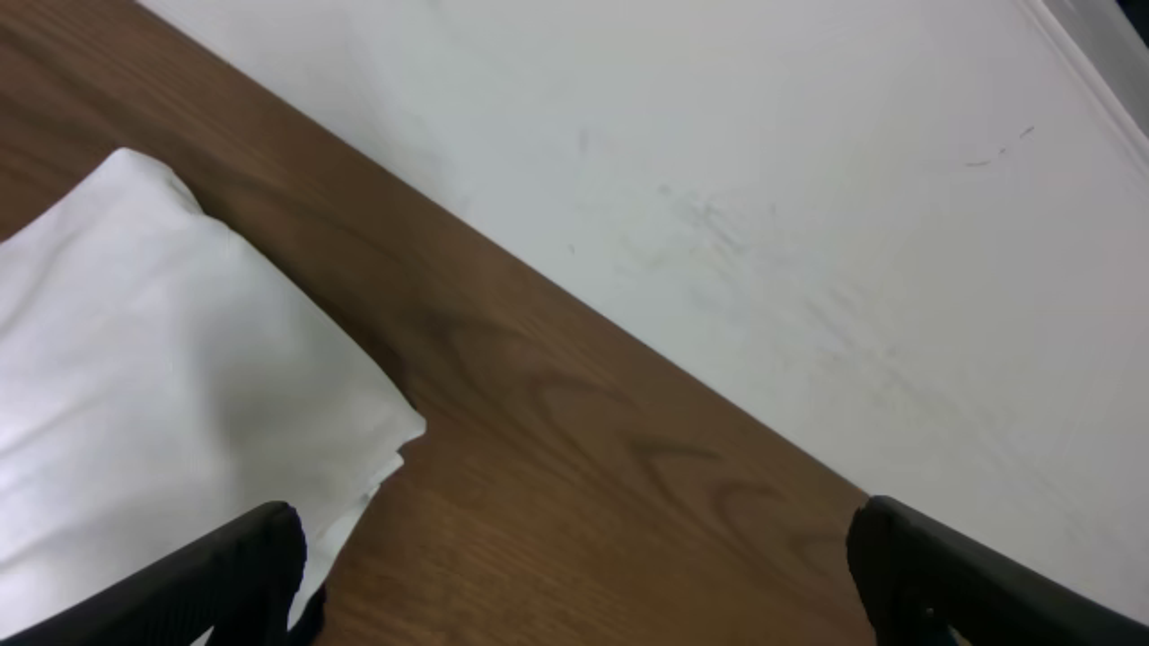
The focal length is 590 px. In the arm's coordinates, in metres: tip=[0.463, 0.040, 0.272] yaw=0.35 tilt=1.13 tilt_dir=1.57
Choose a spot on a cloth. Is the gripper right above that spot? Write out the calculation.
Cloth: pixel (198, 404)
Spot straight below the gripper: (240, 628)
Error right in the picture ≈ -0.053 m
Error up in the picture ≈ 0.077 m
Picture right, in the arm's axes = (cos(yaw), sin(yaw)) = (cos(0.35), sin(0.35)) = (0.939, 0.343)
Picture up, in the arm's axes = (-sin(yaw), cos(yaw)) = (-0.343, 0.939)
Move = error right × picture right + error up × picture up = -0.053 × (0.939, 0.343) + 0.077 × (-0.343, 0.939) = (-0.076, 0.054) m
New position = tip + move = (0.463, 0.040) + (-0.076, 0.054) = (0.387, 0.094) m
Distance to move = √((-0.076)² + 0.054²) = 0.093 m
Lined up (within 0.02 m)? 0.093 ≥ 0.02, so no
